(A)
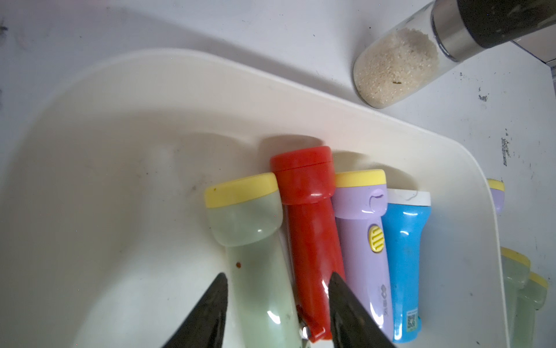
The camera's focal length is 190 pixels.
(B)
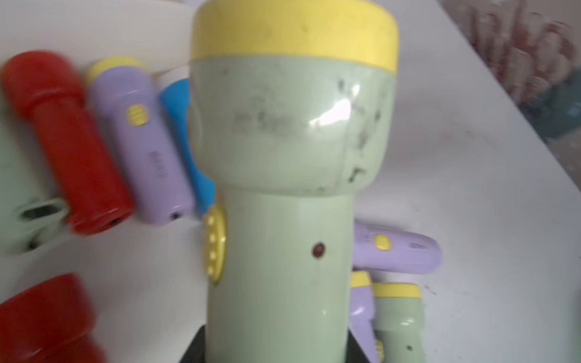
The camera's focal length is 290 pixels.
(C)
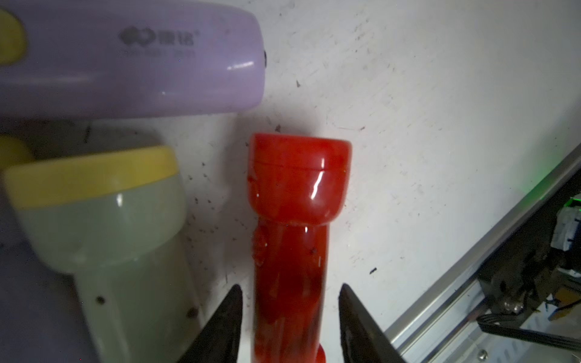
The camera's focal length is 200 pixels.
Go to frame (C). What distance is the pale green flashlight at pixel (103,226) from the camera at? Depth: 0.060m.
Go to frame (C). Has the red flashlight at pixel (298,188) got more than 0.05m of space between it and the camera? Yes.
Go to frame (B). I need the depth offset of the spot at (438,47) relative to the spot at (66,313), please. Roughly 0.385m farther from the camera.
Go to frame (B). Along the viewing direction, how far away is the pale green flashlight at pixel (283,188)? Depth: 0.055m.
